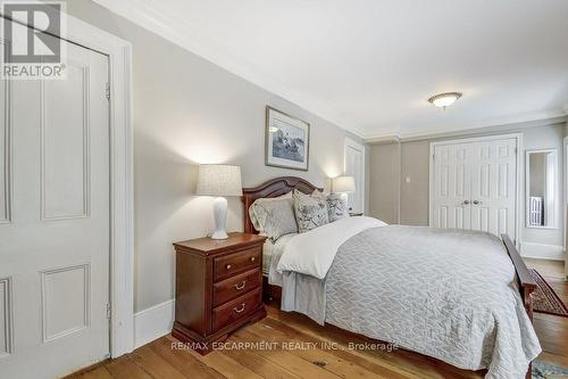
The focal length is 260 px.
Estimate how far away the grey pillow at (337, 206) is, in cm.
303.1
